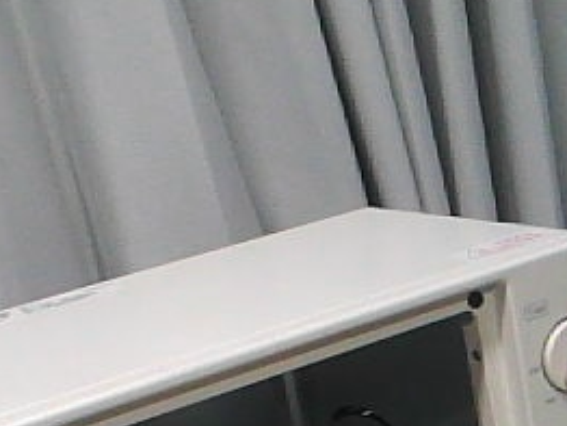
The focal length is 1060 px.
Question: camera to the point at (x=109, y=137) distance pls
Options: 75.8cm | 35.5cm
Answer: 75.8cm

Question: camera to the point at (x=46, y=70) distance pls
Options: 119.0cm | 75.6cm | 187.6cm | 47.9cm
Answer: 75.6cm

Question: camera to the point at (x=306, y=357) distance pls
Options: 70.0cm | 45.2cm
Answer: 45.2cm

Question: camera to the point at (x=113, y=275) distance pls
Options: 78.5cm | 151.3cm | 291.6cm | 562.1cm
Answer: 78.5cm

Question: camera to the point at (x=122, y=327) distance pls
Options: 49.3cm | 34.5cm
Answer: 49.3cm

Question: camera to the point at (x=236, y=70) distance pls
Options: 83.4cm | 25.9cm | 46.4cm | 14.4cm
Answer: 83.4cm

Question: Depth of the point at (x=269, y=165) from the viewer?
Options: 253.8cm | 85.1cm | 147.0cm
Answer: 85.1cm

Question: Say how far the point at (x=236, y=70) is from the point at (x=113, y=275).
Options: 2.1cm | 18.8cm | 4.3cm | 9.0cm
Answer: 18.8cm

